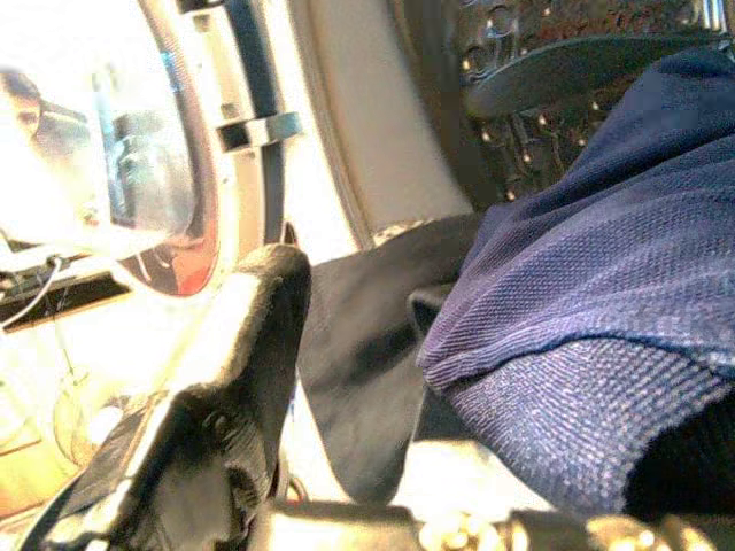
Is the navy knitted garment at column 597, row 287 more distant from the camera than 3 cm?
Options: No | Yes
Yes
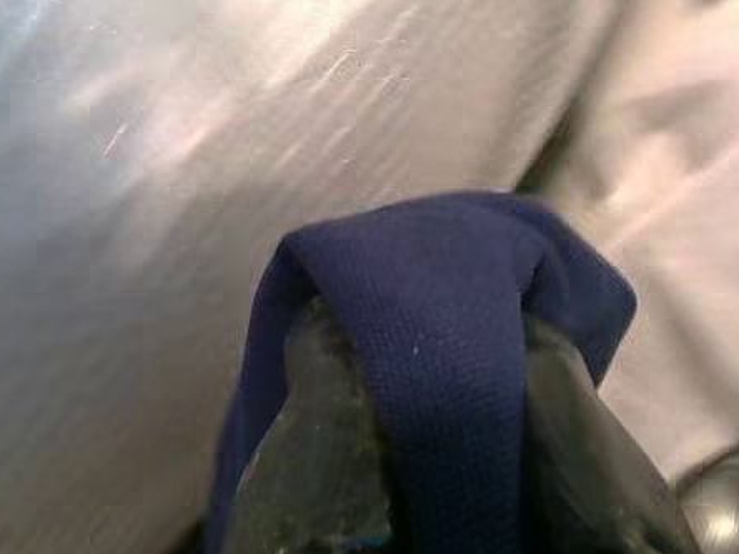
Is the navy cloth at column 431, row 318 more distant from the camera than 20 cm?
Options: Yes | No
No
